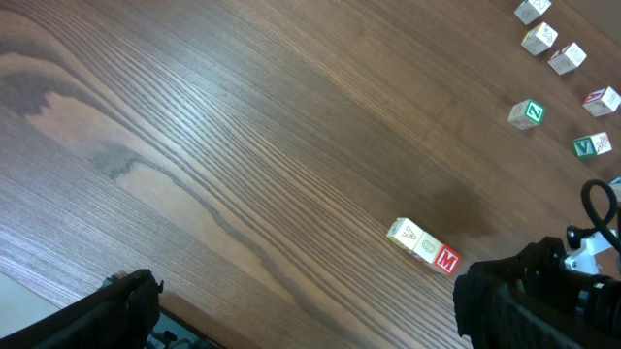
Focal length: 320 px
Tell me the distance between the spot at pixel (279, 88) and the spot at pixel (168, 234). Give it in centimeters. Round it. 23 cm.
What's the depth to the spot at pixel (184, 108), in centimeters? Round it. 39 cm.
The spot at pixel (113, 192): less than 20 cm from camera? No.
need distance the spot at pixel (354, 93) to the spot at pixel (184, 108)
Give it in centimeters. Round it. 23 cm.
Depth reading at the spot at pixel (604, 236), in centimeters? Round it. 33 cm.
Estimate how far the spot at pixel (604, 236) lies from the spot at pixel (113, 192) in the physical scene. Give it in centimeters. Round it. 55 cm.
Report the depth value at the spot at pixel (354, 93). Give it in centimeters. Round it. 44 cm.
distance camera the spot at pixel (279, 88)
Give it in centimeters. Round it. 42 cm.
